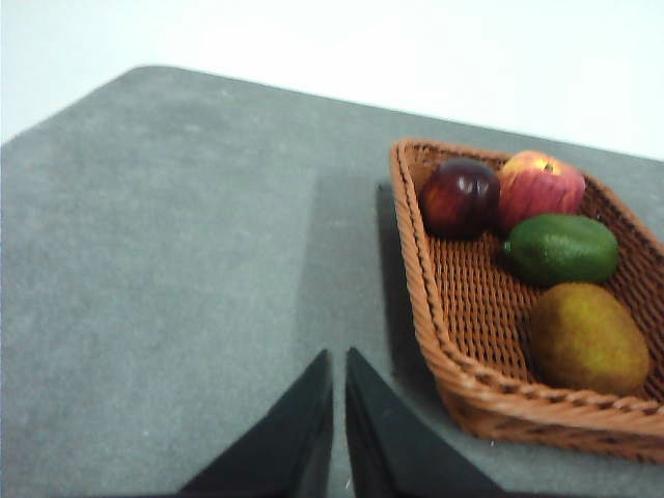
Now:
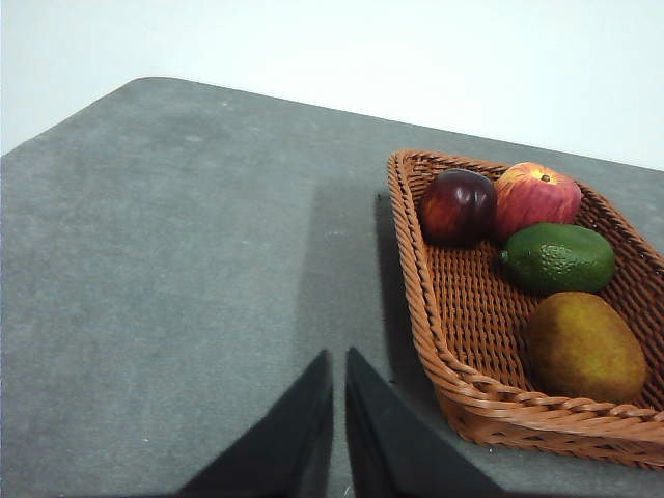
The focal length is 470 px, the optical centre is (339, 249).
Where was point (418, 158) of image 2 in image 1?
[420, 147]
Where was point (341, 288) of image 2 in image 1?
[342, 280]
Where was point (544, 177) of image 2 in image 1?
[547, 167]
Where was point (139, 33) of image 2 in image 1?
[137, 21]
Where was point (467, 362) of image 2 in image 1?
[469, 354]
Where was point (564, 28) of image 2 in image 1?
[568, 15]
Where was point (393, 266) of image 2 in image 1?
[395, 257]
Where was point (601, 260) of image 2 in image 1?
[604, 251]
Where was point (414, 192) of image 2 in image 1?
[416, 182]
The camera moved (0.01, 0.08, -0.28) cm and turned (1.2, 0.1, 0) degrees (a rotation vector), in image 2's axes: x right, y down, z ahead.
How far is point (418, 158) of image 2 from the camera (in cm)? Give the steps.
Same point in image 1: (420, 147)
Lens distortion: small
With the camera's turn undone = (420, 147) rotated by (-1.2, -0.1, 0) degrees = (419, 157)
Disparity in x = 419 − 418 = 1 px, too small to triangulate
Depth ≈ 43.0 cm
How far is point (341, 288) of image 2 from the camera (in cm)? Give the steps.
Same point in image 1: (342, 280)
Lens distortion: small
With the camera's turn undone = (342, 280) rotated by (-1.2, -0.1, 0) degrees = (341, 290)
Disparity in y = 290 − 288 = 2 px, too small to triangulate
Depth ≈ 33.6 cm
